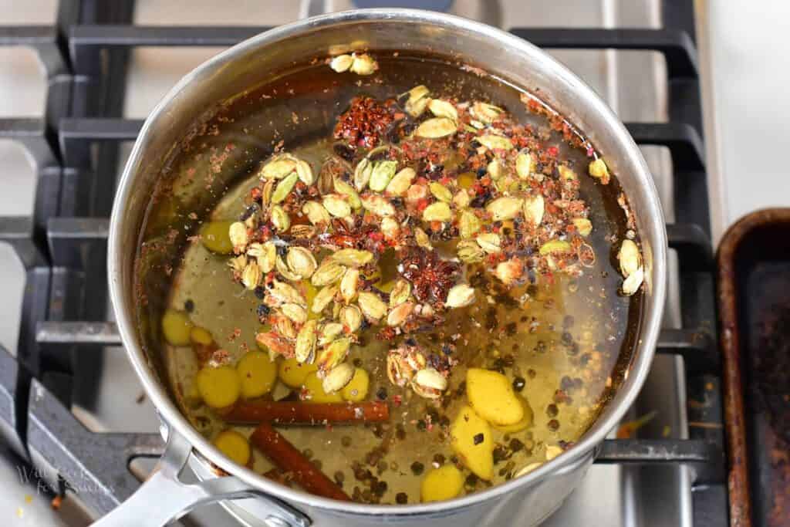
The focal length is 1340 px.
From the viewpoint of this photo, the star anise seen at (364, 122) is 22.2 inches away.
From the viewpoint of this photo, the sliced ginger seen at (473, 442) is 20.6 inches away.
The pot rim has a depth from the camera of 18.6 inches.
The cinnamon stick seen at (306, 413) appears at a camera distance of 20.8 inches.
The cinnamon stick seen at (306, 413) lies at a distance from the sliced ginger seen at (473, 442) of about 2.6 inches.
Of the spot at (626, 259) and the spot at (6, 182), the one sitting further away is the spot at (6, 182).
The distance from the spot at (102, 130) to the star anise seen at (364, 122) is 4.9 inches.
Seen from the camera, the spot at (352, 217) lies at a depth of 21.7 inches.
